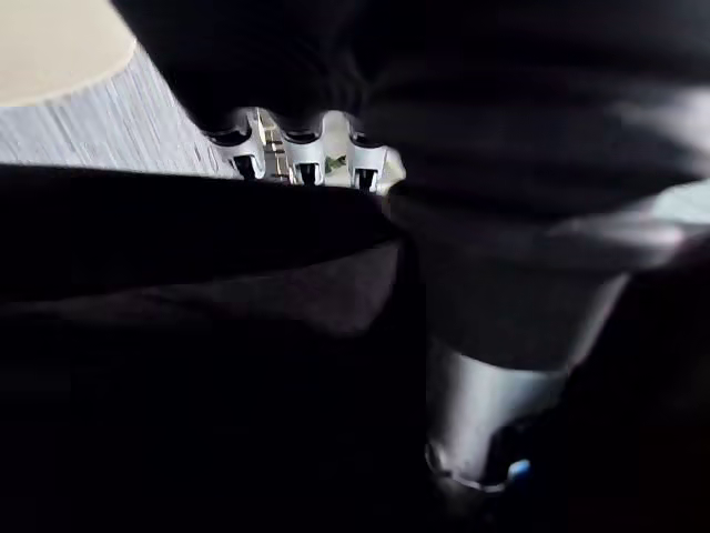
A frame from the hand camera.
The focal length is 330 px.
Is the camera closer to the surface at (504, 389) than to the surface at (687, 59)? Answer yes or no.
No.
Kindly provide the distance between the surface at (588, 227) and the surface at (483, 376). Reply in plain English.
3.4 centimeters or so.
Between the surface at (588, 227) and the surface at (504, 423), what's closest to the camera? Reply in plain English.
That would be the surface at (588, 227).
